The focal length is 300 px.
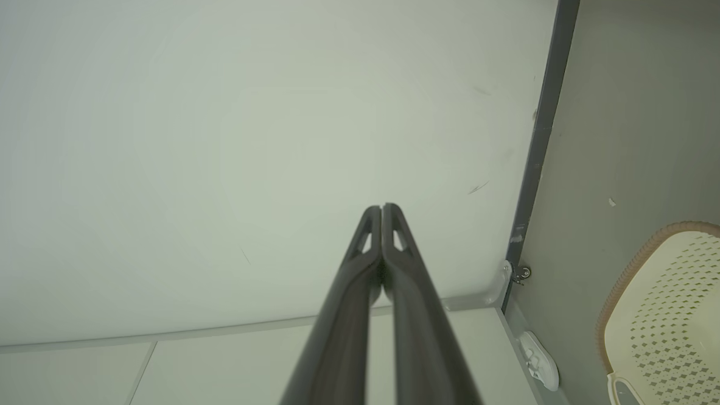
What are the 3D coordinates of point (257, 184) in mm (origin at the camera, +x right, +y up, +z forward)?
(-239, 42, 702)

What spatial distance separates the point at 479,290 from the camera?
39.83 inches

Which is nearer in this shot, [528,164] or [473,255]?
[528,164]

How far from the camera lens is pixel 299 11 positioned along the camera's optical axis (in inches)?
20.40

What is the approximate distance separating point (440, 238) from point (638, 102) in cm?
52.6

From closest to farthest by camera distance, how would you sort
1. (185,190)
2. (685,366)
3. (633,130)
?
1. (685,366)
2. (633,130)
3. (185,190)

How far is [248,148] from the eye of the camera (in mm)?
652

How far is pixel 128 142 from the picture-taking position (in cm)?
61.6

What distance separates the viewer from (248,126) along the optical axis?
62.5 centimetres

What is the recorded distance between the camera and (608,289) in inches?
22.66

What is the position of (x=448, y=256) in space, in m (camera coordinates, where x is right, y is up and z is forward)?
(0.268, -0.164, 0.905)

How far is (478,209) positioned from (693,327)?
1.562 feet

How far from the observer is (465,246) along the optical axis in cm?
88.6

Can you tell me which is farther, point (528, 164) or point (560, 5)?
point (528, 164)

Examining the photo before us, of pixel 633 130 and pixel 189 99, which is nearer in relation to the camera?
pixel 633 130

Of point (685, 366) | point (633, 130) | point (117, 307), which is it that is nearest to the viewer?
point (685, 366)

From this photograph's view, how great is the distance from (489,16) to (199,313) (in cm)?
108.8

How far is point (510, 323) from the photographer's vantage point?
939mm

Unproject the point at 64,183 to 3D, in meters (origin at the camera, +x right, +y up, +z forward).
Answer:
(-0.652, 0.043, 0.651)

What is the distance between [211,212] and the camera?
2.406ft

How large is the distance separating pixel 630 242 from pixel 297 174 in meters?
0.665

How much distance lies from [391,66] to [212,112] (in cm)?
36.7

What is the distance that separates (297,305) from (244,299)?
6.27 inches
